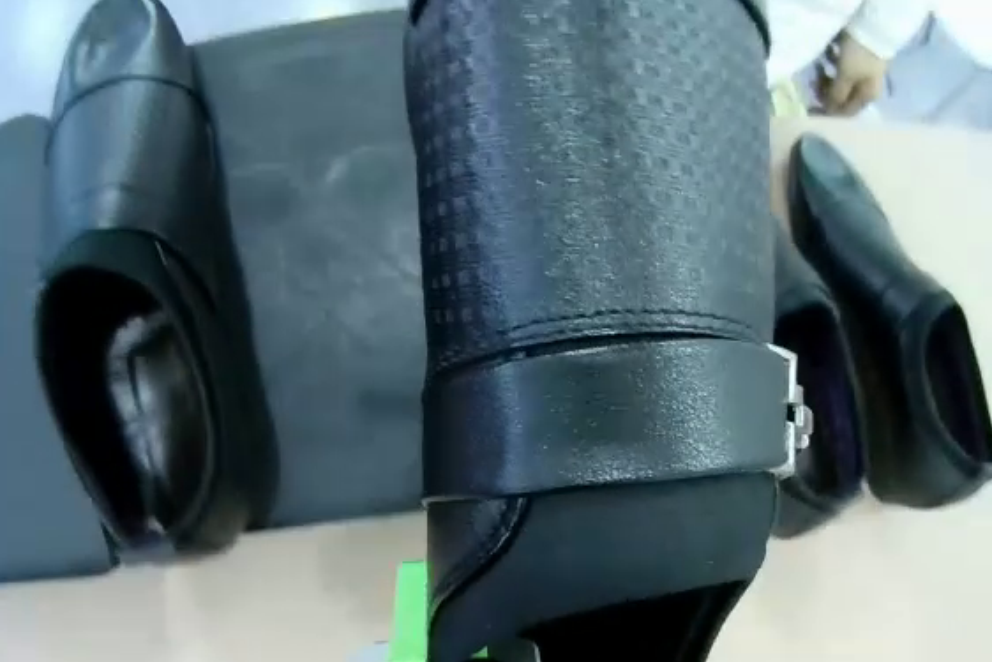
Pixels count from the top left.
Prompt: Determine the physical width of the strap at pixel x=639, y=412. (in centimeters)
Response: Something like 1.9cm.

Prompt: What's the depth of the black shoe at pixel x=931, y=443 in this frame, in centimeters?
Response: Somewhere near 30.0cm.

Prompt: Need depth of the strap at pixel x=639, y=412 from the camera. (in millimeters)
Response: Roughly 87mm from the viewpoint.

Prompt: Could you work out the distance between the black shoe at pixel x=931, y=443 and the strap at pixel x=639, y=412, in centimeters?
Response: That's roughly 34.1cm.

